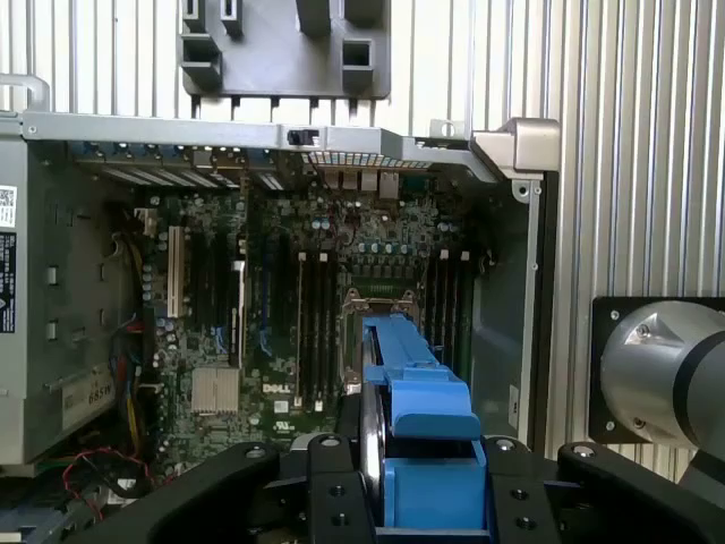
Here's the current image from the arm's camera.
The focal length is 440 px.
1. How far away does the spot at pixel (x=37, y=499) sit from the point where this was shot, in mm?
Depth: 337mm.
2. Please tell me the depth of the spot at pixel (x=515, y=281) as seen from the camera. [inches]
Looks like 13.1in.
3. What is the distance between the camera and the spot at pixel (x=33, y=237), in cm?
That's 28.6cm.
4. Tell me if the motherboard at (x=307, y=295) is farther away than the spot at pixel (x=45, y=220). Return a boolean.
True
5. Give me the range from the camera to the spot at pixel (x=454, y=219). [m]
The camera is 0.441m from the spot at pixel (x=454, y=219).
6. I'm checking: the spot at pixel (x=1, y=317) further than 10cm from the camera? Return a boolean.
True
